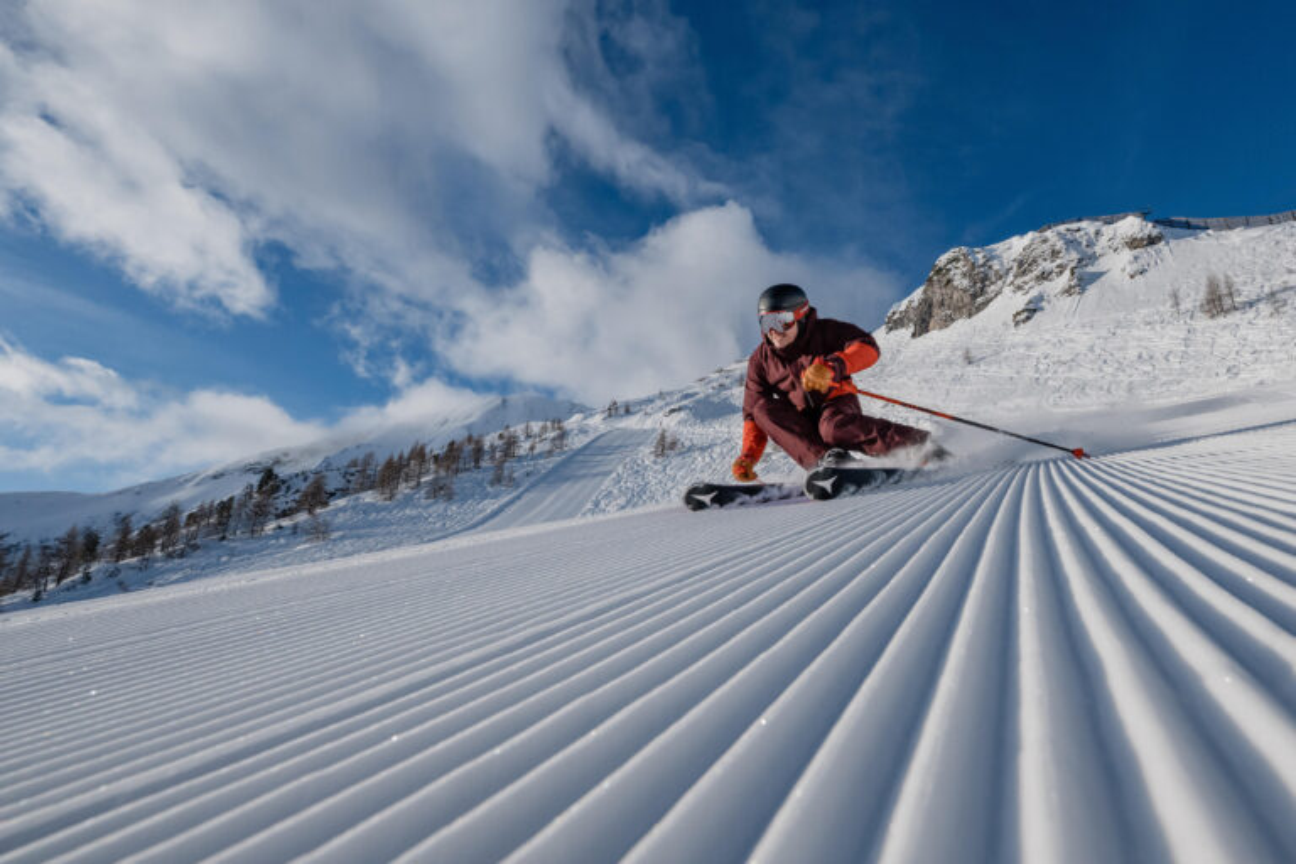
will need to grip the ski at pixel (736, 493), how wide is it
0.3 feet
Using depth, how far is the ski at pixel (736, 493) from the maroon ski jacket at pixel (792, 367)?
[A] 2.2 feet [B] 0.7 feet [C] 1.2 feet
[A]
